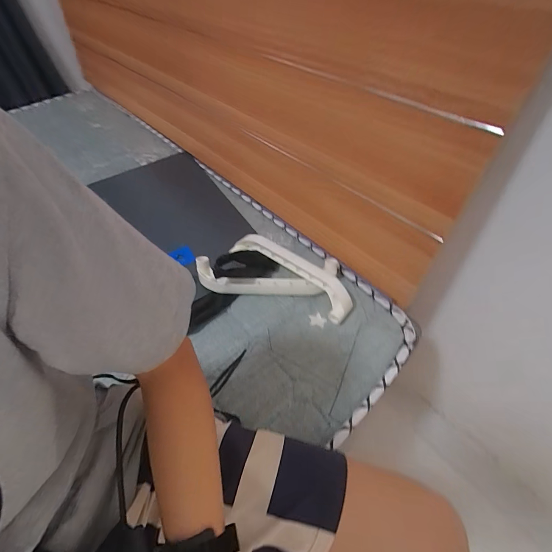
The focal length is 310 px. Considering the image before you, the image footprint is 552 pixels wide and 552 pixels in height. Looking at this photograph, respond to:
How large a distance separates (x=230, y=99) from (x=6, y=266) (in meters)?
0.68

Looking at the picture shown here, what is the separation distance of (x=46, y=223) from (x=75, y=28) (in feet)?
4.69

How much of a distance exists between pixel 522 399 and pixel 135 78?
1390 millimetres

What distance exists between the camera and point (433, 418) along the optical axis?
87.8 cm

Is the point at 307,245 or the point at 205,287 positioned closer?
the point at 205,287

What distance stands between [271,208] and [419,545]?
0.67m

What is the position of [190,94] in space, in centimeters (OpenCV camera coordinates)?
(-22.9, -48.3, 83.0)

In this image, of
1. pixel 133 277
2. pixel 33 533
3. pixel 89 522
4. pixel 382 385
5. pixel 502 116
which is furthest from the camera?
pixel 382 385

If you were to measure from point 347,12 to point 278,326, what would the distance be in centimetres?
54.5

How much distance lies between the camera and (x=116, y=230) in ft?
0.74

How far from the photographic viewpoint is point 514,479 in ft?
2.55

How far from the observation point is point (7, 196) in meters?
0.15

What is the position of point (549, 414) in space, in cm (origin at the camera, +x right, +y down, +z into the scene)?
(62.8, 31.7, 71.5)

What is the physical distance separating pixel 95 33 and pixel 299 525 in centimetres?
138.7

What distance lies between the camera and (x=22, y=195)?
6.31 inches

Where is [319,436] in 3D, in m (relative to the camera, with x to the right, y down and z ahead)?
(0.069, 0.253, 0.492)

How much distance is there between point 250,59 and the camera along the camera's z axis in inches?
23.92

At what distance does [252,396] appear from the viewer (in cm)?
53.4

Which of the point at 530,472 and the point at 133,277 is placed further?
the point at 530,472

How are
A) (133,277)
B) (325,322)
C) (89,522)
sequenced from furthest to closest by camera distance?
(325,322) → (89,522) → (133,277)

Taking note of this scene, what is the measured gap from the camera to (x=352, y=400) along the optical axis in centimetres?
51.8

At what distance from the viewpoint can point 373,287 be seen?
645 millimetres

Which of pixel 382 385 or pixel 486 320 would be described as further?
pixel 486 320
